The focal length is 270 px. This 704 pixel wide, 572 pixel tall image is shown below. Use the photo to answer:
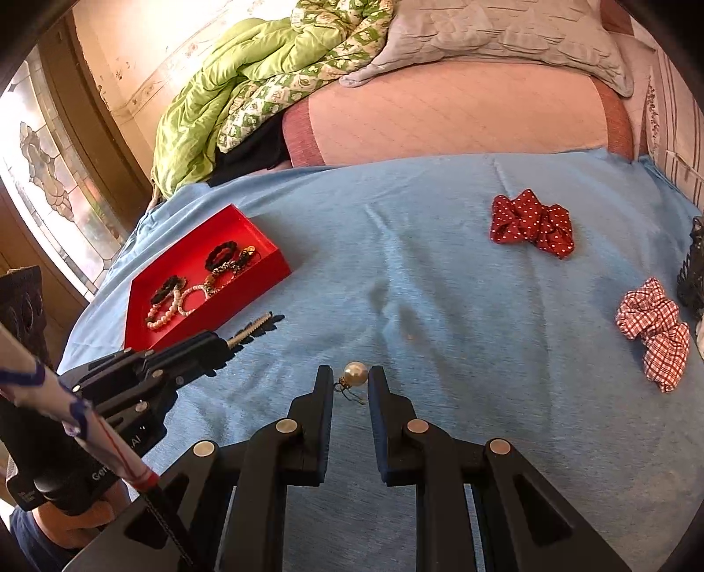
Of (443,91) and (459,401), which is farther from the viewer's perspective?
(443,91)

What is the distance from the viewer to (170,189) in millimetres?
608

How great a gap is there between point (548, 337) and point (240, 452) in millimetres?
204

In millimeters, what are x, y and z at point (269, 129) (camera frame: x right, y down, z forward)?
(-187, -417, 531)

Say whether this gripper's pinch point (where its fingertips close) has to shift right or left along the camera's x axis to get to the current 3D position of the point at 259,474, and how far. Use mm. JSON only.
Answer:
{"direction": "left", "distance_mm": 23}

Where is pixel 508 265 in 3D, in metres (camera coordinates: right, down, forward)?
(0.146, -0.035, 0.212)

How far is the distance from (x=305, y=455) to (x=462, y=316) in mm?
167

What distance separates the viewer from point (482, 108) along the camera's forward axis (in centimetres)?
34.9

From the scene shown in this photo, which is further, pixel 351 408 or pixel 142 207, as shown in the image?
pixel 142 207

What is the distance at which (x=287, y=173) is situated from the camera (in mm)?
516

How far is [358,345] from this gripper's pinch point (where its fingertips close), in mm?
80

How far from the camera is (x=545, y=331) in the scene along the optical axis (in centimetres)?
16.3

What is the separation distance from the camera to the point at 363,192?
14.71 inches

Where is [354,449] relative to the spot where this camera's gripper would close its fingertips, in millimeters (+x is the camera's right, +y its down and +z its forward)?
(4, 57, 26)

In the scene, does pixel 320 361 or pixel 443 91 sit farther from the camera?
pixel 443 91

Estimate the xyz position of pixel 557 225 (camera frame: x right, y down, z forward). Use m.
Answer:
(0.194, -0.072, 0.186)

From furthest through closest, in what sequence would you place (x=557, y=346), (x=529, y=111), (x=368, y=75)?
1. (x=368, y=75)
2. (x=529, y=111)
3. (x=557, y=346)

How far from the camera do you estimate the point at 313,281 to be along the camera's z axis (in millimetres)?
275

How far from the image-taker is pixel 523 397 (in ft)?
0.463

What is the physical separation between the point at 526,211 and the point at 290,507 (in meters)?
0.314

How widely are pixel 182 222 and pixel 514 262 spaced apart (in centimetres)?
60.9

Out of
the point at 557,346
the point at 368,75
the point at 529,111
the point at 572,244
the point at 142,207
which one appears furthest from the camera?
the point at 142,207

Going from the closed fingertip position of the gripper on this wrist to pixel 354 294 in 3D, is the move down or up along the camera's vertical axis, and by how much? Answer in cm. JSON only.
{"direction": "up", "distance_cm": 4.5}

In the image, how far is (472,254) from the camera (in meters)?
0.234

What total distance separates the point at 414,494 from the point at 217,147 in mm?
818

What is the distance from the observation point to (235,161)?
0.594 meters

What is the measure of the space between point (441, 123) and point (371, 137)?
0.460 feet
